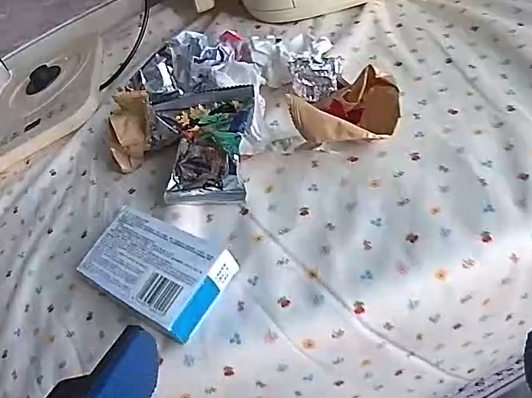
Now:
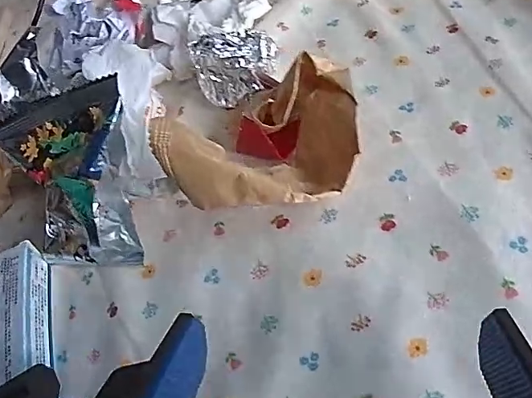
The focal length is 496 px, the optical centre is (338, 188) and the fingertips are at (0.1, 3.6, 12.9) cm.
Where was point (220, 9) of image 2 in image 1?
[299, 45]
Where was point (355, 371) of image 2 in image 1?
[402, 223]
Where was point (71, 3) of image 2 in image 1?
[188, 37]
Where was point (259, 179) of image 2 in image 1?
[350, 125]
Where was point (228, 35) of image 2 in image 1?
[314, 58]
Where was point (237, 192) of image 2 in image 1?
[336, 132]
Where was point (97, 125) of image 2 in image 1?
[239, 109]
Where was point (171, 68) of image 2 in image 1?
[267, 80]
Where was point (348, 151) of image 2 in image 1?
[394, 116]
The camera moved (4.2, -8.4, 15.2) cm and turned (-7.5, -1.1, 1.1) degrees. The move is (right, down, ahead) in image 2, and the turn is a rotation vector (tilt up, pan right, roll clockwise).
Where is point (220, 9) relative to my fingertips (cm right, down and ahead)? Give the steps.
Same point in image 1: (299, 45)
Lens distortion: too large to triangulate
Estimated depth ≈ 29.8 cm
Right of the camera ≈ -7.6 cm
Down from the camera ≈ -11.5 cm
Offset = (right, down, depth) − fingertips = (-7.6, -11.5, 29.8) − (0.1, 3.6, 12.9) = (-7.7, -15.1, 16.9) cm
Between the fingers? no
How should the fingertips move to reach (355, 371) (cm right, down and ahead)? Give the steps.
Same point in image 1: (402, 223)
Lens distortion: small
Corrected for the turn = (402, 223) rotated by (7.5, 1.1, -1.1) degrees = (412, 157)
Shift in y = 157 − 371 = -214 px
Pixels from centre = 157 − 188 = -31 px
Depth = (focal length × move down − pixels from centre × move ahead) ÷ shift = (496 × (-8.4) − (-31) × 15.2) ÷ (-214) = (-4166.4 − (-471.2)) ÷ (-214) = -3695.2 ÷ (-214) = 17.3 cm
Right of the camera ≈ 0.6 cm
Down from the camera ≈ 6.7 cm
Offset = (right, down, depth) − fingertips = (0.6, 6.7, 17.3) − (0.1, 3.6, 12.9) = (0.5, 3.1, 4.4) cm
Between the fingers? no
